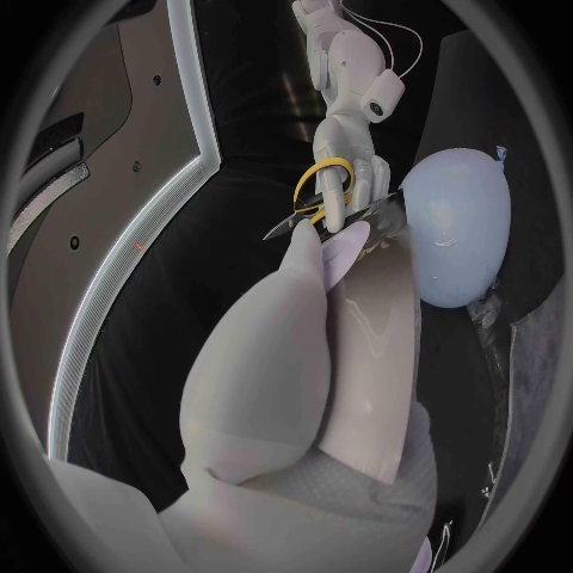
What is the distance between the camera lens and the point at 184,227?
1.089m

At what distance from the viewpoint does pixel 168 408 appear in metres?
0.551

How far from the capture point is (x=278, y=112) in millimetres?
978

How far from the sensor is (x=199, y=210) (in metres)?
1.162

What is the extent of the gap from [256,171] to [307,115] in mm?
605

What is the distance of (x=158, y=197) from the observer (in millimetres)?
1006

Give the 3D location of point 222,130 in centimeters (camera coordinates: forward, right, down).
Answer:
(122.7, -65.0, -123.7)

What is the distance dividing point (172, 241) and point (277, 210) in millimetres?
827

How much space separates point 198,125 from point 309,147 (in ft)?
3.395

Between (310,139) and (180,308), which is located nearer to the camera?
(180,308)

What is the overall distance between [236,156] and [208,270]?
110.0cm

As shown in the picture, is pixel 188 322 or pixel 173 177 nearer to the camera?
pixel 188 322

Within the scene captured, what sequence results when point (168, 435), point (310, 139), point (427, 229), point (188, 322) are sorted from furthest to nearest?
point (310, 139) → point (188, 322) → point (168, 435) → point (427, 229)

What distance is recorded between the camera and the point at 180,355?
0.668 metres

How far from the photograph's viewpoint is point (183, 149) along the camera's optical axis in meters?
1.048

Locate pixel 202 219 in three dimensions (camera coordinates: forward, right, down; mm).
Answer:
(1110, -672, -426)

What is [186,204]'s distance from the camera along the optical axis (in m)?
1.233

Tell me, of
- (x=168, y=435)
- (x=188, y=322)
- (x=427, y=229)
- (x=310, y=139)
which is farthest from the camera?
(x=310, y=139)

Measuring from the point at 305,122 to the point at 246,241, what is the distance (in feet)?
2.829

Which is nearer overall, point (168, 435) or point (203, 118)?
point (168, 435)

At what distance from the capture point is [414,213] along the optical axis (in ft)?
0.505

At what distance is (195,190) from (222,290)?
106.7cm

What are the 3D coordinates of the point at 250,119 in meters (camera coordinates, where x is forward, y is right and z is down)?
(1.083, -0.331, -1.156)
